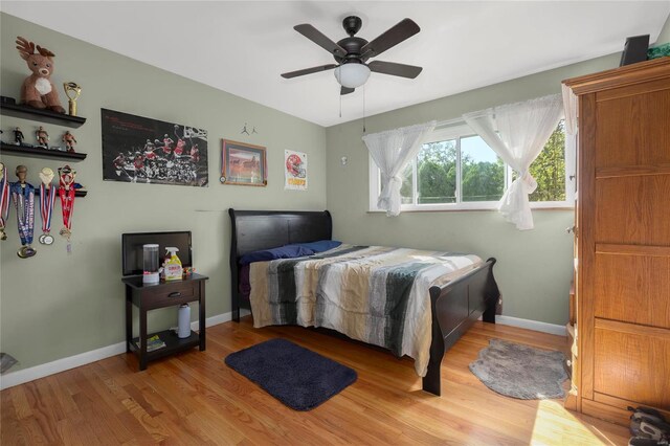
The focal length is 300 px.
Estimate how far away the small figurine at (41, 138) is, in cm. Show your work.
Endpoints: (40, 126), (43, 148)
Physical size ≈ 16.0 cm
Size in the image = √((43 − 40)² + (148 − 126)²) = 22 px
Distance = focal length × physical size ÷ size in the image = 300 × 16.0 ÷ 22 = 218.2 cm
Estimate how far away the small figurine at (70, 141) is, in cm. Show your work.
Endpoints: (66, 130), (73, 152)
Physical size ≈ 17.2 cm
Size in the image = √((73 − 66)² + (152 − 130)²) = 23 px
Distance = focal length × physical size ÷ size in the image = 300 × 17.2 ÷ 23 = 224.3 cm
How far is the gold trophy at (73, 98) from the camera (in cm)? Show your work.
Endpoints: (71, 81), (77, 116)
Physical size ≈ 25.8 cm
Size in the image = √((77 − 71)² + (116 − 81)²) = 36 px
Distance = focal length × physical size ÷ size in the image = 300 × 25.8 ÷ 36 = 215.0 cm
